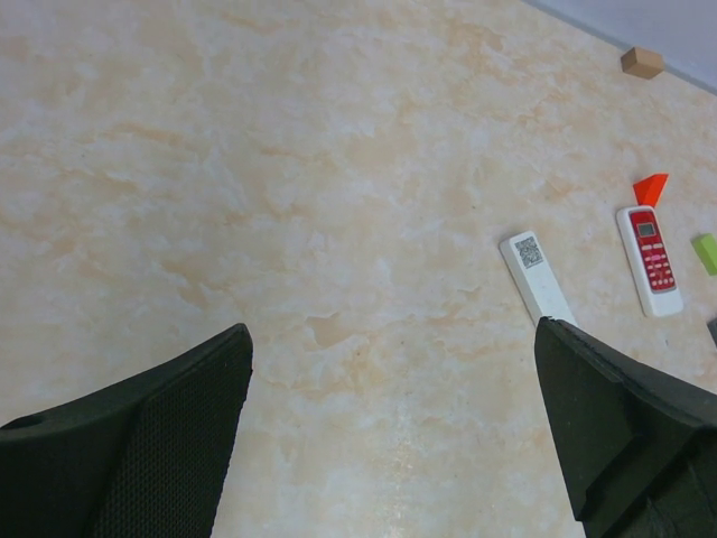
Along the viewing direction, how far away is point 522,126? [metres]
0.547 m
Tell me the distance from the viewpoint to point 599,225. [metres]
0.547 m
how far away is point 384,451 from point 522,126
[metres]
0.387 m
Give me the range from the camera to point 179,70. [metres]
0.440 m
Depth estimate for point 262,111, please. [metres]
0.453 m
